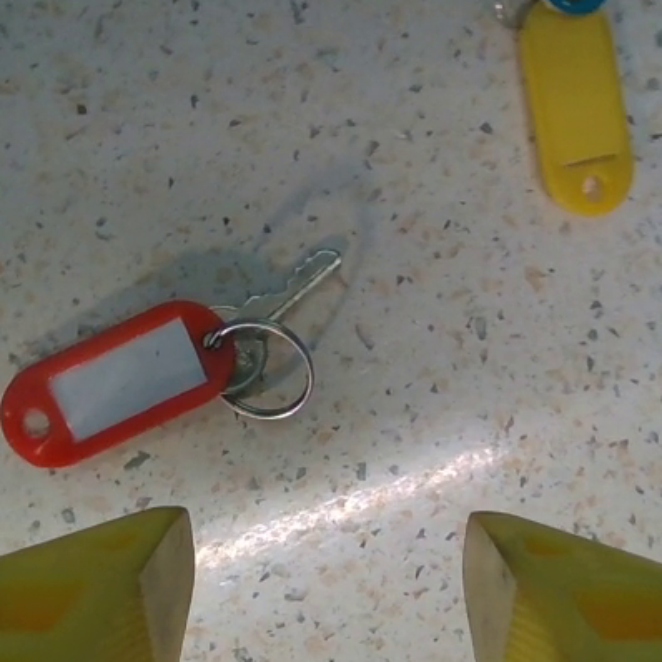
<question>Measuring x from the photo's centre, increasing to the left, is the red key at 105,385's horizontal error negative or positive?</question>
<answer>positive</answer>
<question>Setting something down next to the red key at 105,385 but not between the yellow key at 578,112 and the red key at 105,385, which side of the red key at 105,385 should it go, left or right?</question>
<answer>left</answer>
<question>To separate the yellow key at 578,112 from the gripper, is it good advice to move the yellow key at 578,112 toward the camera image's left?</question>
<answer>no</answer>
